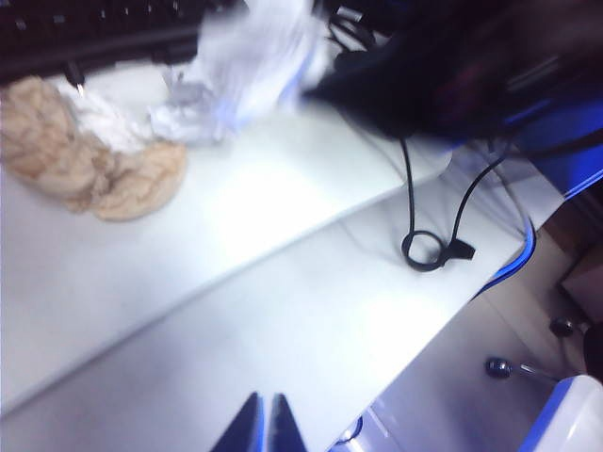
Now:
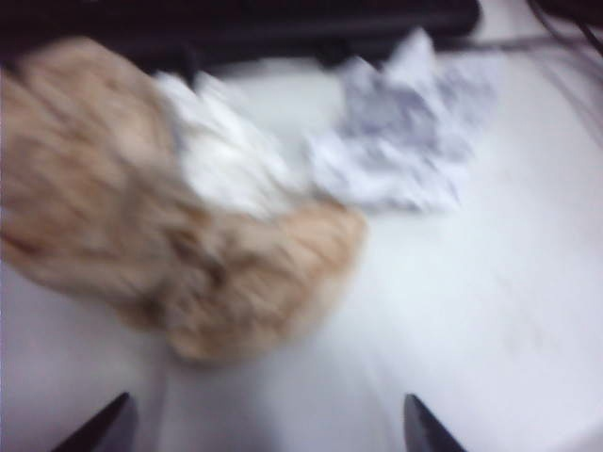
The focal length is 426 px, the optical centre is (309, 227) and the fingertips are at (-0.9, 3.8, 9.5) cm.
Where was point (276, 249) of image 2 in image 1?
[140, 166]
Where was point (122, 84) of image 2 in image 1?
[48, 95]
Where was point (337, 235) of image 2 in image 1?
[172, 157]
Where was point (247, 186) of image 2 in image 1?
[118, 138]
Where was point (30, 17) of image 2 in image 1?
out of view
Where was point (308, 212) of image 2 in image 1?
[154, 147]
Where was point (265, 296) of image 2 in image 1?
[138, 188]
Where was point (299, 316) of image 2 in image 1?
[156, 197]
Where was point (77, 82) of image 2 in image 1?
[31, 99]
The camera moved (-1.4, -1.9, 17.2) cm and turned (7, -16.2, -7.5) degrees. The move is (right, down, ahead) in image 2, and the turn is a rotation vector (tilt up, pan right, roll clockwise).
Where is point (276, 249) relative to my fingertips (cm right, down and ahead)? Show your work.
Same point in image 1: (140, 166)
Lens distortion: small
Corrected for the turn = (140, 166) rotated by (-7, 16.2, 7.5) degrees = (275, 209)
Shift in y = 209 - 249 = -40 px
Pixels from centre = 209 - 227 = -18 px
Depth = (focal length · move down - pixels from centre · move ahead) / shift = (426 · (-1.9) - (-18) · 17.2) / (-40) = (-809.4 - (-309.6)) / (-40) = -499.8 / (-40) = 12.5 cm
Right of the camera = (x - centre x) · depth / focal length = (276 - 309) · 12.5 / 426 = -1.0 cm
Down from the camera = (y - centre y) · depth / focal length = (249 - 227) · 12.5 / 426 = 0.6 cm
Offset = (right, down, depth) - fingertips = (-1.0, 0.6, 12.5) - (-0.9, 3.8, 9.5) = (-0.1, -3.2, 3.0) cm
If I closed now, would that point be between the fingertips? no
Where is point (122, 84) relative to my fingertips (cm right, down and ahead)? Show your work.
Same point in image 1: (48, 95)
Lens distortion: small
Corrected for the turn = (48, 95) rotated by (-7, 16.2, 7.5) degrees = (210, 141)
Shift in x = 210 - 122 = 88 px
Pixels from centre = 210 - 309 = -99 px
Depth = (focal length · move right - pixels from centre · move ahead) / shift = (426 · (-1.4) - (-99) · 17.2) / 88 = (-596.4 - (-1702.8)) / 88 = 1106.4 / 88 = 12.6 cm
Right of the camera = (x - centre x) · depth / focal length = (122 - 309) · 12.6 / 426 = -5.5 cm
Down from the camera = (y - centre y) · depth / focal length = (84 - 227) · 12.6 / 426 = -4.2 cm
Offset = (right, down, depth) - fingertips = (-5.5, -4.2, 12.6) - (-0.9, 3.8, 9.5) = (-4.6, -8.0, 3.1) cm
If I closed now, would that point be between the fingertips? no
